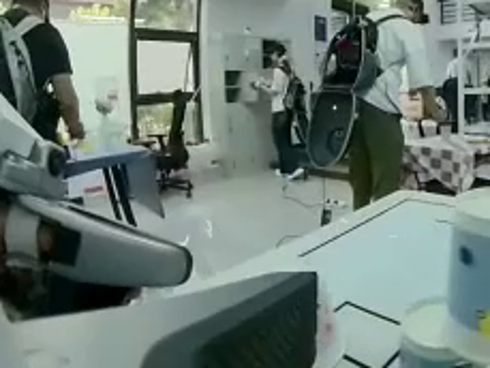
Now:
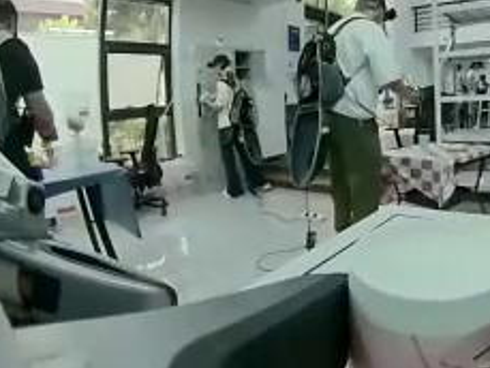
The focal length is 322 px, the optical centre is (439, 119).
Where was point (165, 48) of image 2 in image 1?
[194, 35]
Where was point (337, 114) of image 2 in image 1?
[365, 103]
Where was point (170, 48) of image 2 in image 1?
[198, 35]
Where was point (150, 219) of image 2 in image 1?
[175, 200]
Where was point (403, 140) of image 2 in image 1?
[425, 130]
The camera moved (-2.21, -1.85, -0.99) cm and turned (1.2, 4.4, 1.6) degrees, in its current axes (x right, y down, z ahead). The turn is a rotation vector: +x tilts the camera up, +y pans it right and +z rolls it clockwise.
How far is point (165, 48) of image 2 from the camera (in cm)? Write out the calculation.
Match in image 1: (194, 35)
Lens distortion: too large to triangulate
Depth ≈ 357.1 cm
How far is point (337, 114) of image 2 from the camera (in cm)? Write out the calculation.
Match in image 1: (365, 103)
Lens distortion: small
With the camera's turn undone = (365, 103) rotated by (-1.2, -4.4, -1.6) degrees = (338, 112)
Parallax in y = 112 − 114 = -2 px, too small to triangulate
Depth ≈ 169.8 cm
